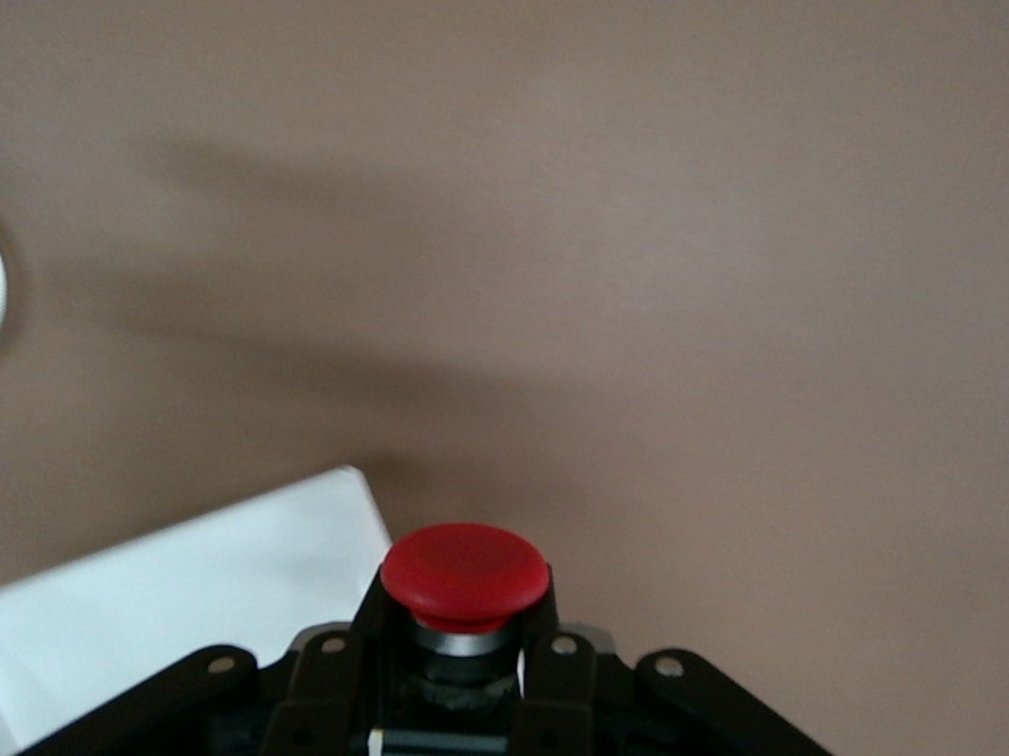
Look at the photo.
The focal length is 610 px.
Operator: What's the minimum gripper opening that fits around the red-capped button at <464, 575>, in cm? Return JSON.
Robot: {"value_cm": 3.7}
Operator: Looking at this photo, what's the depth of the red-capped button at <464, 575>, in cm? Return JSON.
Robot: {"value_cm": 13.6}
